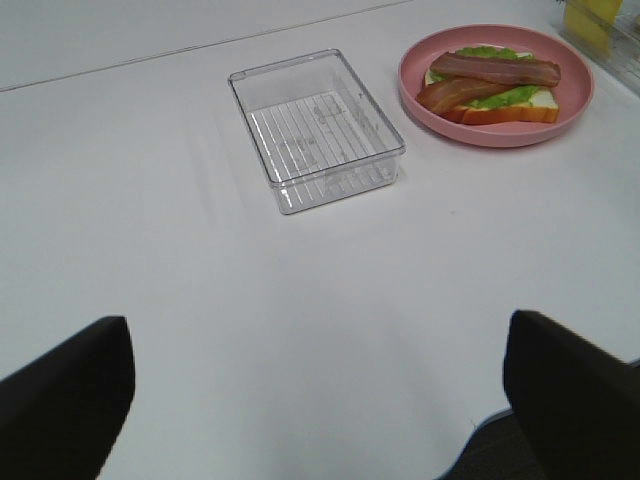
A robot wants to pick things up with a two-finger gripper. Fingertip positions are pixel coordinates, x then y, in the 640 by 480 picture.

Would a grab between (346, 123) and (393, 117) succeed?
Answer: Yes

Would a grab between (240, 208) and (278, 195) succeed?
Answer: No

